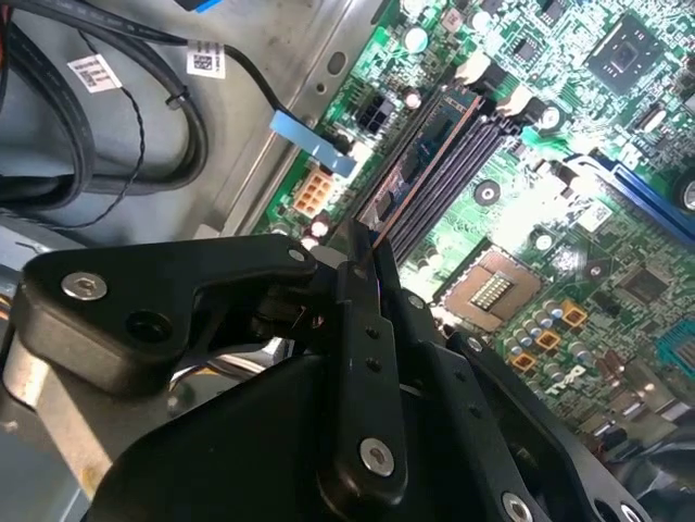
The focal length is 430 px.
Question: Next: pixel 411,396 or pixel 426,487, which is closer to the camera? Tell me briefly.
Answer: Pixel 426,487 is the nearer one.

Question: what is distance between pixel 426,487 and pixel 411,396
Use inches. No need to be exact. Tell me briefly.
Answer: About 1 in apart.

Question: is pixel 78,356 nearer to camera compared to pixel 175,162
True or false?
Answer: true

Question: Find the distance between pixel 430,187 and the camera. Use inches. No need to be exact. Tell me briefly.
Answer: 7 in.

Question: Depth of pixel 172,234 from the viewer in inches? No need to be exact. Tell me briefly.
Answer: Its depth is about 8 in.

